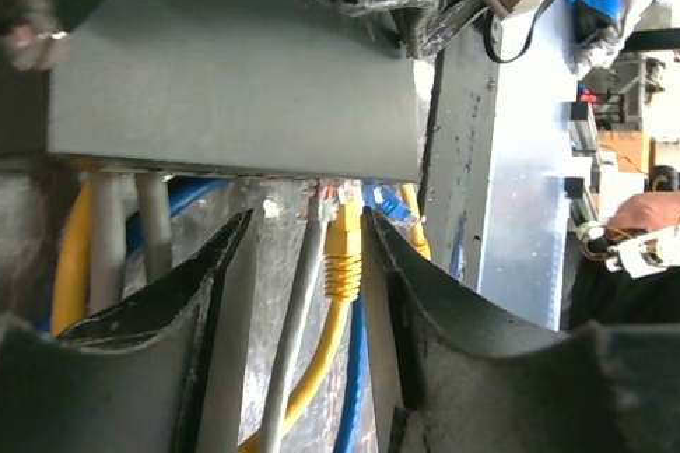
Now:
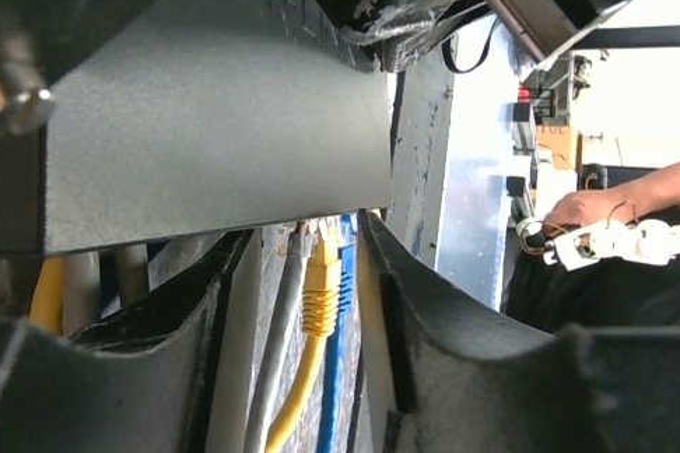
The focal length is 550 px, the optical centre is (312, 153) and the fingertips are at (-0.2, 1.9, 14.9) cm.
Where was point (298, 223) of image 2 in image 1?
[316, 187]
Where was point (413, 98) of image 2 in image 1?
[453, 88]
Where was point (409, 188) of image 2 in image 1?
[450, 177]
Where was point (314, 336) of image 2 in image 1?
[336, 300]
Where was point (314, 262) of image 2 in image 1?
[334, 227]
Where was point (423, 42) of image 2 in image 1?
[444, 26]
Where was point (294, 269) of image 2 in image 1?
[314, 232]
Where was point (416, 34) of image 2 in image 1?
[424, 13]
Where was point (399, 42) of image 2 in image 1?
[414, 24]
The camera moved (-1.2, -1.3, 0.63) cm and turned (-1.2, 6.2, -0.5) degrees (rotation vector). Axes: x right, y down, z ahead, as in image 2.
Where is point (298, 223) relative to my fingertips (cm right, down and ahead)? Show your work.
Same point in image 1: (316, 187)
Lens distortion: small
With the camera's turn undone = (316, 187) rotated by (1.2, -6.2, 0.5) degrees = (256, 175)
Disparity in y = 175 - 223 = -48 px
Pixels from centre = 175 - 153 = 22 px
Depth = (focal length * move down - pixels from centre * move ahead) / disparity = (550 * (-1.3) - 22 * 0.63) / (-48) = (-715 - 13.86) / (-48) = -728.86 / (-48) = 15.2 cm
Right of the camera = (x - centre x) * depth / focal length = (298 - 312) * 15.2 / 550 = -0.4 cm
Down from the camera = (y - centre y) * depth / focal length = (223 - 153) * 15.2 / 550 = 1.9 cm
From the fingertips = (right, down, depth) - fingertips = (-0.4, 1.9, 15.2) - (-0.2, 1.9, 14.9) = (-0.2, 0.0, 0.3) cm
Would closing now pinch that exact spot? yes
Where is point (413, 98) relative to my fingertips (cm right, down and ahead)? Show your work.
Same point in image 1: (453, 88)
Lens distortion: small
With the camera's turn undone = (453, 88) rotated by (1.2, -6.2, 0.5) degrees = (392, 79)
Disparity in x = 392 - 413 = -21 px
Pixels from centre = 392 - 312 = 80 px
Depth = (focal length * move right - pixels from centre * move ahead) / disparity = (550 * (-1.2) - 80 * 0.63) / (-21) = (-660 - 50.4) / (-21) = -710.4 / (-21) = 33.8 cm
Right of the camera = (x - centre x) * depth / focal length = (413 - 312) * 33.8 / 550 = 6.2 cm
Down from the camera = (y - centre y) * depth / focal length = (98 - 153) * 33.8 / 550 = -3.4 cm
From the fingertips = (right, down, depth) - fingertips = (6.2, -3.4, 33.8) - (-0.2, 1.9, 14.9) = (6.4, -5.3, 18.9) cm
Would closing now pinch that exact spot? no
